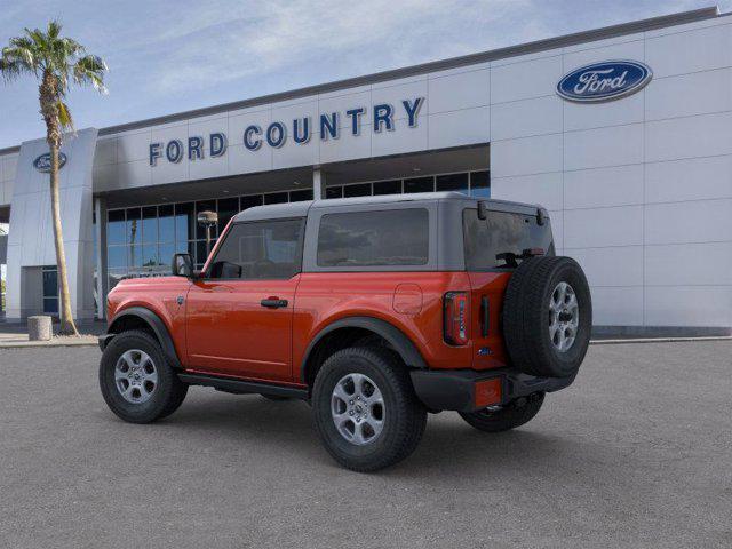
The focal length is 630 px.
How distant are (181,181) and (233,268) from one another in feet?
61.9

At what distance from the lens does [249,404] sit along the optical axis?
706 cm

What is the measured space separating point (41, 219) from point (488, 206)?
2481 cm

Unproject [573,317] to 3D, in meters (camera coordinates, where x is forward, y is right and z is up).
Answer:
(4.70, 1.55, -0.32)

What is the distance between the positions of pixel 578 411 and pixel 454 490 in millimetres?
2921

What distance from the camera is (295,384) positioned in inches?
198

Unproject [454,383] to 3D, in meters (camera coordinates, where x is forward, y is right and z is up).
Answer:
(4.12, 0.58, -0.72)

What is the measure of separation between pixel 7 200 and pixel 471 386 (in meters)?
30.0

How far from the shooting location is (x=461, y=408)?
4152mm

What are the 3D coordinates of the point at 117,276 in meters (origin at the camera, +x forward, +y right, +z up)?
(29.25, -11.57, -0.08)

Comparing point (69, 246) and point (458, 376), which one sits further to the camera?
point (69, 246)

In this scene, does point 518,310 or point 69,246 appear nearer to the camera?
point 518,310

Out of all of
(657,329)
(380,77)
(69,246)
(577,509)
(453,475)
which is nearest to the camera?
(577,509)

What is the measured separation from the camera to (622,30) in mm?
16469

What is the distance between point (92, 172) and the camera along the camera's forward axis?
24.2m

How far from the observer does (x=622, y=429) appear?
227 inches

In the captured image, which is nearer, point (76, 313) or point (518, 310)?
point (518, 310)

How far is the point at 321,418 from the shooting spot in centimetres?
466

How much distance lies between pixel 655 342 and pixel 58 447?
12.6 m

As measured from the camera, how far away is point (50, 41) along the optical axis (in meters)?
18.5

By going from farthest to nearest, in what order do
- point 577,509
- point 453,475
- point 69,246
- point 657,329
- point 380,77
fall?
1. point 69,246
2. point 380,77
3. point 657,329
4. point 453,475
5. point 577,509

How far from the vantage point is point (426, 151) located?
18.8 metres

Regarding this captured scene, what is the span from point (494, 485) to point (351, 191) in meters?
20.3
